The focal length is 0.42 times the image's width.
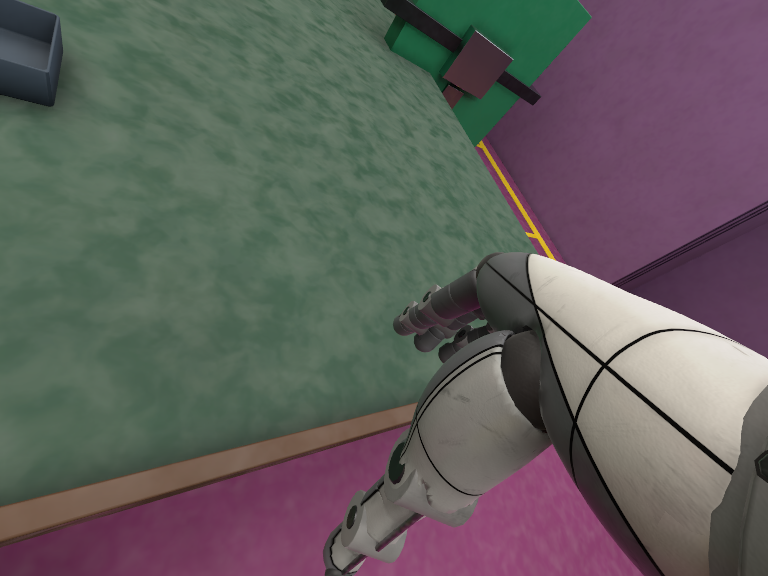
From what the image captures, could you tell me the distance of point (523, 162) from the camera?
3.54 meters

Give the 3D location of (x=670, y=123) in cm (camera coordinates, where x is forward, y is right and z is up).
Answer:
(259.4, 218.6, 125.5)

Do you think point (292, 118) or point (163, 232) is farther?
point (292, 118)

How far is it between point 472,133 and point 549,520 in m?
1.79

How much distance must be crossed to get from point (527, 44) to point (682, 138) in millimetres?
2044

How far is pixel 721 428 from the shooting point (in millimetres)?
45

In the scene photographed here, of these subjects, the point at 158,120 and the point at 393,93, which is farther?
the point at 393,93

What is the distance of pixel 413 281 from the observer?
1.952ft

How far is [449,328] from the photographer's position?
0.21 m

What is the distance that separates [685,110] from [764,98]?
0.40 metres

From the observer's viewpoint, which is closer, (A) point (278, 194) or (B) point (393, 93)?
(A) point (278, 194)

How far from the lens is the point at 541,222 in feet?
11.08

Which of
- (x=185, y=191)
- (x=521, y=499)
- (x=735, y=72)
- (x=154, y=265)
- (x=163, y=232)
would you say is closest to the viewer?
(x=154, y=265)

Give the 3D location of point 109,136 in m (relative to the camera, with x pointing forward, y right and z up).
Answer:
(0.420, -0.339, 0.187)

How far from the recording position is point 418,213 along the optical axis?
72.5 centimetres

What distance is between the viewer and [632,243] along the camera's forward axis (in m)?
2.77

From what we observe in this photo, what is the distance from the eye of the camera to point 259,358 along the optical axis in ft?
1.24

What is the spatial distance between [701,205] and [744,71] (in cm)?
89.0

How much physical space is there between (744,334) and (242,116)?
4.15 meters

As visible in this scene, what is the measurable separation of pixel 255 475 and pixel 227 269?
0.80 metres

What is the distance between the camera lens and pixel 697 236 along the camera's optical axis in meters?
2.46

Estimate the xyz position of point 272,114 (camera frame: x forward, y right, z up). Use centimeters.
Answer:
(62.7, -20.6, 32.0)

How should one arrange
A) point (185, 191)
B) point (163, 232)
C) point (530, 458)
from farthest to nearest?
point (185, 191)
point (163, 232)
point (530, 458)
